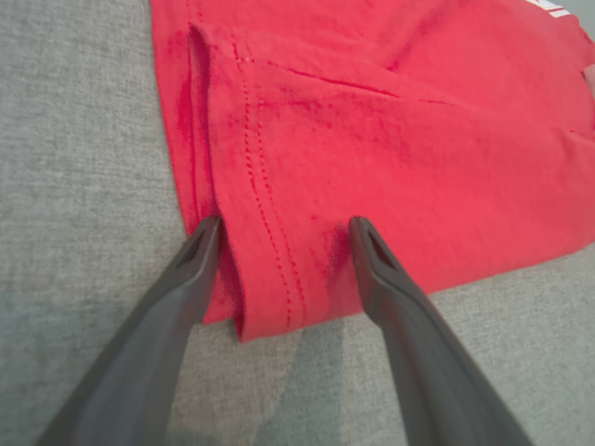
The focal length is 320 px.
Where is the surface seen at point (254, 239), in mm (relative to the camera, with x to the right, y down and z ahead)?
(-13, 5, 93)

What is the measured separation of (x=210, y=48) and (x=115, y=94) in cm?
3.2

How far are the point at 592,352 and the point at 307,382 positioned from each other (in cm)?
16.8

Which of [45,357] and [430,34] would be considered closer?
[45,357]

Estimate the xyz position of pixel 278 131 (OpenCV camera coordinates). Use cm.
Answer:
(-0.6, -3.0, 10.4)

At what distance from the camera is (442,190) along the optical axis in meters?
0.135

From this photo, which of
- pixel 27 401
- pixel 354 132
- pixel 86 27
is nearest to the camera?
pixel 27 401

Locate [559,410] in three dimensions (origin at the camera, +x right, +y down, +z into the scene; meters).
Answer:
(0.119, 0.085, 0.149)

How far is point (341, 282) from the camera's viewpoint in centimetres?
10.5

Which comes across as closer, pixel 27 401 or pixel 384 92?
pixel 27 401

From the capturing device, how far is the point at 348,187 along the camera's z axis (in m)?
0.113

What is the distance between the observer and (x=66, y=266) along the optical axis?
0.239 ft

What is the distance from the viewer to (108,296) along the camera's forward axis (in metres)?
0.076

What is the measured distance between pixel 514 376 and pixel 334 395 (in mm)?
89

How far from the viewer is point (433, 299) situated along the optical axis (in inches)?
4.95

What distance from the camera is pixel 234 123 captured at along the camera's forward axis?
0.097 meters

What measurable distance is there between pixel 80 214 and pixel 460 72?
0.595ft

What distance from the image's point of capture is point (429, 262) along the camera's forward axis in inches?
4.81

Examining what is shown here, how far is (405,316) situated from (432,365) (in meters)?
0.011

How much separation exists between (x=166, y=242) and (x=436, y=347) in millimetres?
68

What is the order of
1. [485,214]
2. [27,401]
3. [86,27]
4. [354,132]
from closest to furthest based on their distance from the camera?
[27,401] → [86,27] → [354,132] → [485,214]

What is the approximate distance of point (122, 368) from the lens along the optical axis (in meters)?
0.058

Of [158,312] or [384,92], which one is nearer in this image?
[158,312]
